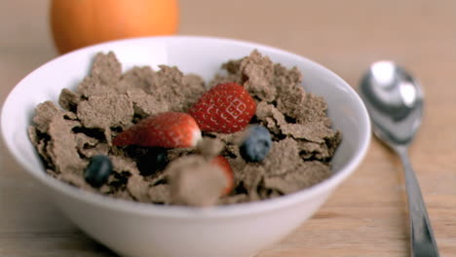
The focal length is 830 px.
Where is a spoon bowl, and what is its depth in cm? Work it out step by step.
Pixel: (393, 102)
Endpoints: (380, 61), (404, 144)
Size in pixels = √((404 − 380)² + (144 − 61)²) = 86 px
True size ≈ 4.5 cm
Distance = focal length × true size / size in pixels = 830 × 4.5 / 86 = 43.4 cm
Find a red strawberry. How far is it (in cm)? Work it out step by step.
Pixel: (162, 131)
Endpoints: (114, 138), (199, 128)
Size in pixels = √((199 − 114)² + (138 − 128)²) = 86 px
True size ≈ 3.2 cm
Distance = focal length × true size / size in pixels = 830 × 3.2 / 86 = 30.9 cm
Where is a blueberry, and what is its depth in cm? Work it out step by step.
Pixel: (256, 144)
Endpoints: (248, 161), (263, 127)
Size in pixels = √((263 − 248)² + (161 − 127)²) = 37 px
True size ≈ 1.4 cm
Distance = focal length × true size / size in pixels = 830 × 1.4 / 37 = 31.4 cm
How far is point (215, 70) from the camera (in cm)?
38.6
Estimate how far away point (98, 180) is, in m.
0.300
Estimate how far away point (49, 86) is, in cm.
34.6
